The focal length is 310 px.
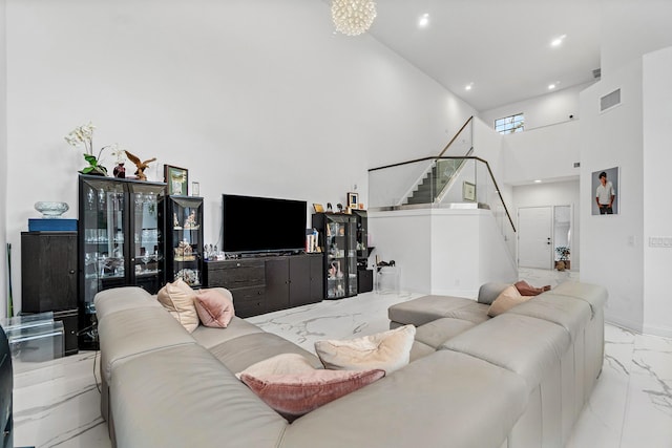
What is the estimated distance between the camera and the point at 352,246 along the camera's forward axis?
20.0 feet

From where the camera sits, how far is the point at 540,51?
25.5ft

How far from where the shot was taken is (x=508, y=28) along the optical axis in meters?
6.88

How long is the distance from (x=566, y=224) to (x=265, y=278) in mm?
9219

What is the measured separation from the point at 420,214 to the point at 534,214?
5.87m

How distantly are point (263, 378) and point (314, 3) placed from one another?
6827 mm

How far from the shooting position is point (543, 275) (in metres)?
8.20

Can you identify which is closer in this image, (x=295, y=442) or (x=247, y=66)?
(x=295, y=442)

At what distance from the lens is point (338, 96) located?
6.39 meters

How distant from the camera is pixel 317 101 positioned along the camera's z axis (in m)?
5.98

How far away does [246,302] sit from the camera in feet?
14.6

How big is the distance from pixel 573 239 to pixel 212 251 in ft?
32.5

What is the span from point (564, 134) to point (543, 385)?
938 centimetres

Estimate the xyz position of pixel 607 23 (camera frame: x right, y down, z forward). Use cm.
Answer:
(405, -299, 460)

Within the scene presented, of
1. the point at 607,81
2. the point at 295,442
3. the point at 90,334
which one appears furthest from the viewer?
the point at 607,81

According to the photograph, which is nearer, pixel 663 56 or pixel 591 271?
pixel 663 56

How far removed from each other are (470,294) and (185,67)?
6.12 m

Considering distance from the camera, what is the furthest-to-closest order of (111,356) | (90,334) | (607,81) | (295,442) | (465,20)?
1. (465,20)
2. (607,81)
3. (90,334)
4. (111,356)
5. (295,442)

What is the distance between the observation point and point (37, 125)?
130 inches

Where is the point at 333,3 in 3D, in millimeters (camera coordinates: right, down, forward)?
(-33, -2736, 3826)

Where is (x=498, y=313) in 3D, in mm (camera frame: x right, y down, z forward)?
(1384, 761, 2631)

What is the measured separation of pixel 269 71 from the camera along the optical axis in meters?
5.25
